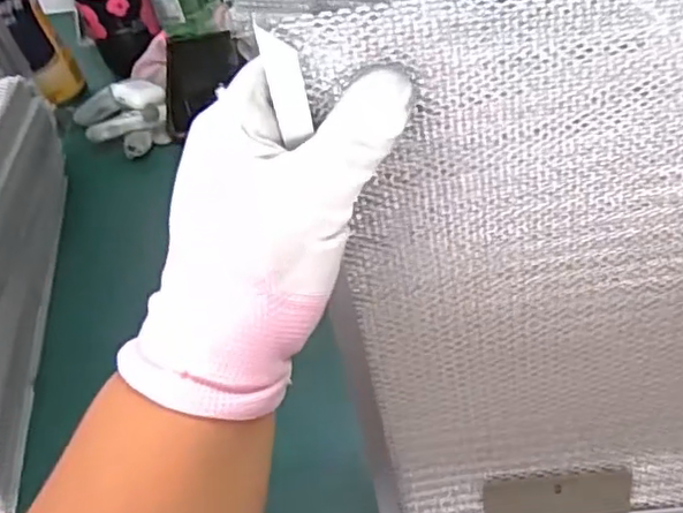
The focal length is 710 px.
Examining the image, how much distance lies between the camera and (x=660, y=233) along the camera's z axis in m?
0.286

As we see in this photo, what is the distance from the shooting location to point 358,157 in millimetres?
234

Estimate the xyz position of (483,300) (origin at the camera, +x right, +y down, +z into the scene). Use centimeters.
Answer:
(6.4, 1.9, 31.2)

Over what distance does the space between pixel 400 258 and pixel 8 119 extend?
41.0cm

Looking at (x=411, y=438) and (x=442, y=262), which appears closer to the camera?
(x=442, y=262)

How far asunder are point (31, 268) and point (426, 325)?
37.5cm

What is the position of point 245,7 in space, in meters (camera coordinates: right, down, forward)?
(-0.079, -0.209, 0.594)

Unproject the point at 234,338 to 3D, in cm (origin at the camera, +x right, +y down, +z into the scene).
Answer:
(-3.4, 2.7, 24.1)

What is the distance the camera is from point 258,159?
0.245 meters

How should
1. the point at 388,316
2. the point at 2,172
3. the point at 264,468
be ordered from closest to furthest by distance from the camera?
the point at 264,468 < the point at 388,316 < the point at 2,172

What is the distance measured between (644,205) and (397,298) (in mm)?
111

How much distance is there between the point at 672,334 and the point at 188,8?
67.0cm

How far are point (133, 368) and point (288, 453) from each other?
0.869 feet

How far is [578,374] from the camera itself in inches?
13.48

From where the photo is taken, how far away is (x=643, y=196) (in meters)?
0.275

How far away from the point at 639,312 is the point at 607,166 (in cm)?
8.2

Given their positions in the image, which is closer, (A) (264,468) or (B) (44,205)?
(A) (264,468)

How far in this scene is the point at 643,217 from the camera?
11.09 inches

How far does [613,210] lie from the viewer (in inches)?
11.05

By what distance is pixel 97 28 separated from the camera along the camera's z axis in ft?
2.516

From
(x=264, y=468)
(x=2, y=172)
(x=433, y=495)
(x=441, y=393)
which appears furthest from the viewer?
(x=2, y=172)

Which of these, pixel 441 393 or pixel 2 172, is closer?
pixel 441 393

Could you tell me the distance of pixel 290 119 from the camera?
0.804ft
